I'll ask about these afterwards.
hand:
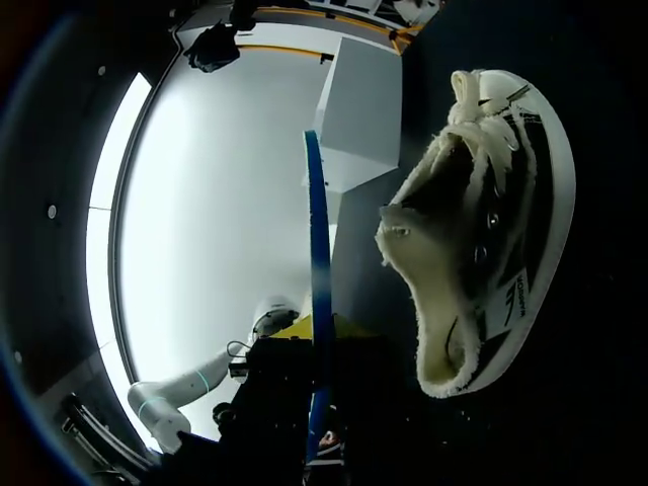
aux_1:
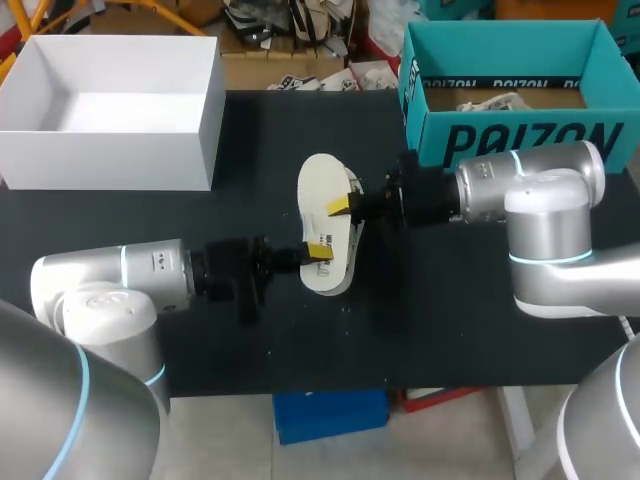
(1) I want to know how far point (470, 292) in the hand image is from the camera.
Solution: About 3.1 in
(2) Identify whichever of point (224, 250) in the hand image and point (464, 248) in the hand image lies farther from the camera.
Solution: Point (224, 250) in the hand image
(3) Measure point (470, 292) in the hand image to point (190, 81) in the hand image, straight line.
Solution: About 91.7 in
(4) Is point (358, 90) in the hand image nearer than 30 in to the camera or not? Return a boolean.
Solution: True
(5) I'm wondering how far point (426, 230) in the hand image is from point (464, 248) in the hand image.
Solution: About 0.8 in
